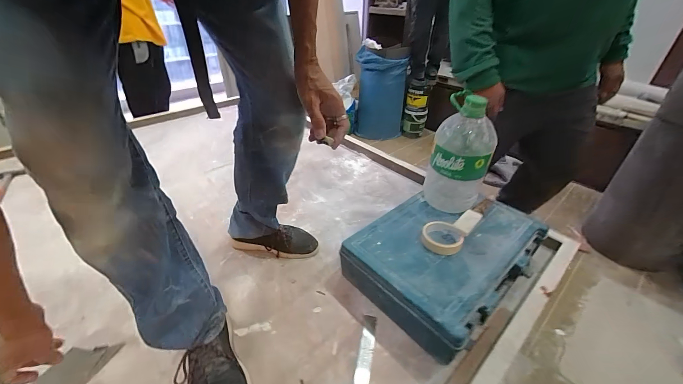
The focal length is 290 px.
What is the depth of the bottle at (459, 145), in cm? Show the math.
Edge pixels: (481, 96), (440, 211)
Actual size ≈ 32.7 cm
Apparent size = √((481 − 440)² + (211 − 96)²) = 122 px
Depth = focal length × actual size / apparent size = 290 × 32.7 / 122 = 77.7 cm
